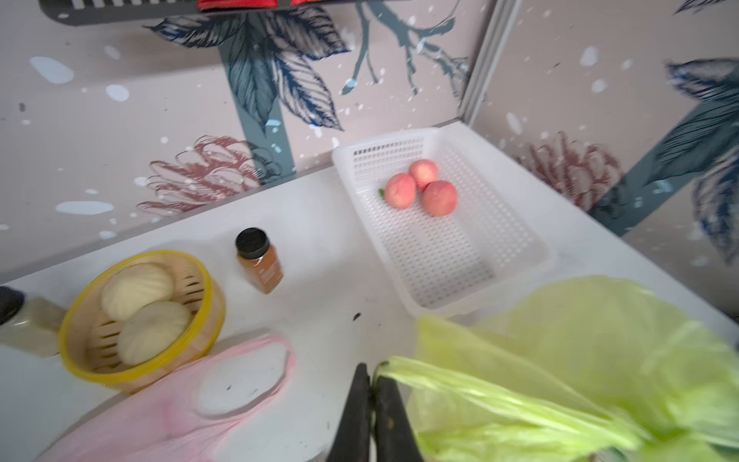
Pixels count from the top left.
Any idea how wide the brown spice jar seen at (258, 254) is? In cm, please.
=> 4.7 cm
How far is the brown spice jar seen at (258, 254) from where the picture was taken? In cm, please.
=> 35.1 cm
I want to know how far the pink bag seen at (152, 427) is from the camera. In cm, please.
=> 30.2 cm
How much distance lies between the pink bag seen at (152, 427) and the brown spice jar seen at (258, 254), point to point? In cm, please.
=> 21.7 cm
